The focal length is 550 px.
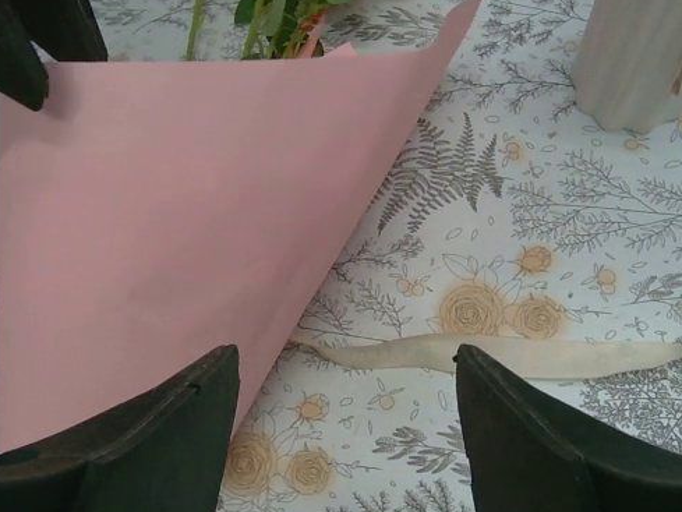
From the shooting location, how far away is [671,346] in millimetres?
322

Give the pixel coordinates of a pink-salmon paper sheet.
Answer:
[183,240]

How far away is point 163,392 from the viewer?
10.6cm

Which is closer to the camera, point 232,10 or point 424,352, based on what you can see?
point 424,352

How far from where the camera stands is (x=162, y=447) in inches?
3.55

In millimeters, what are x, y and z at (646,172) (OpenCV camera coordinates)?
(204, -56, 363)

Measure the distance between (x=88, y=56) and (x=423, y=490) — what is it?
0.278 metres

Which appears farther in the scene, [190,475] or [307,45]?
[307,45]

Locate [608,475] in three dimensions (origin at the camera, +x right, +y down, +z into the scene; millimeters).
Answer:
(32, 26, 62)

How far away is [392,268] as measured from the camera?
0.369 meters

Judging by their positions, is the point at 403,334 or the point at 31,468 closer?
the point at 31,468

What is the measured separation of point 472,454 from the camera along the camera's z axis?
128 millimetres

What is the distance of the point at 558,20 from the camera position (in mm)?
415

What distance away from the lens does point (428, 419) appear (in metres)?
0.331

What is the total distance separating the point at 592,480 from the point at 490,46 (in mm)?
406

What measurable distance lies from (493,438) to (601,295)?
26.7 cm

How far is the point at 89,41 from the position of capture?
0.192 meters

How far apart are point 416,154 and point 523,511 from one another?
0.330m
